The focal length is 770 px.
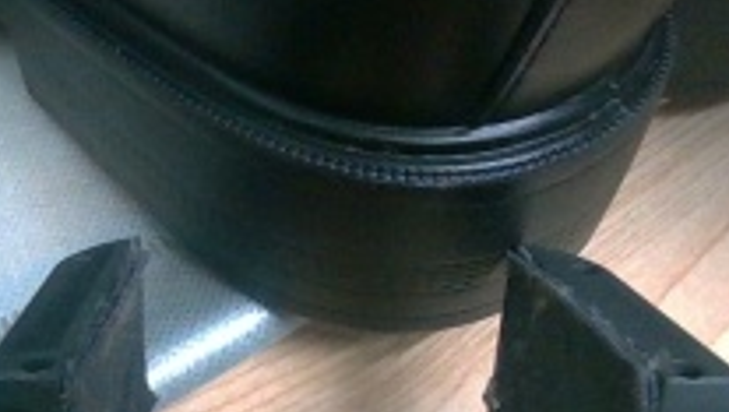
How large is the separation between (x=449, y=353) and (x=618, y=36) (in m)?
0.06

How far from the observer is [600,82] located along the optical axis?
4.30 inches

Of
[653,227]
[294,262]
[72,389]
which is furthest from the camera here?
[653,227]

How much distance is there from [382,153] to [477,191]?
13 mm

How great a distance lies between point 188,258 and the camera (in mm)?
127

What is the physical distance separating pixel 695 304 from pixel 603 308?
7.2cm

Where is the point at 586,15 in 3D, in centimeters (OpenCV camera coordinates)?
(2.5, -2.1, 9.4)

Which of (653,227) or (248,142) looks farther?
(653,227)

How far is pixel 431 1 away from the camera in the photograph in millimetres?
87

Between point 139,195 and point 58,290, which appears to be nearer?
point 58,290

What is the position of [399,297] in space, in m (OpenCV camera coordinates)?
(0.005, 0.014, 0.115)

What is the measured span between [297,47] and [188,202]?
3.3 centimetres

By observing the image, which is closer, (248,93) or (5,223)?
(248,93)

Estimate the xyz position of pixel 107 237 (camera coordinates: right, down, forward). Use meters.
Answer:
(-0.045, 0.005, 0.128)

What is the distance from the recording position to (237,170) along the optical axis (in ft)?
0.34

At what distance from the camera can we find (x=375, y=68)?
9.4cm

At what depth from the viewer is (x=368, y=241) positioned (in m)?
0.11

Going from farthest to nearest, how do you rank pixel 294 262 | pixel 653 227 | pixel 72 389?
1. pixel 653 227
2. pixel 294 262
3. pixel 72 389

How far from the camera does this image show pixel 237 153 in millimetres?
102

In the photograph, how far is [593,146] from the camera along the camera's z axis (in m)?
0.11

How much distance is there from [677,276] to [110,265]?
0.354 ft

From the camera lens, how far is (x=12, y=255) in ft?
0.40

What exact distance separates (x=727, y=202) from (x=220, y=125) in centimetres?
11.0
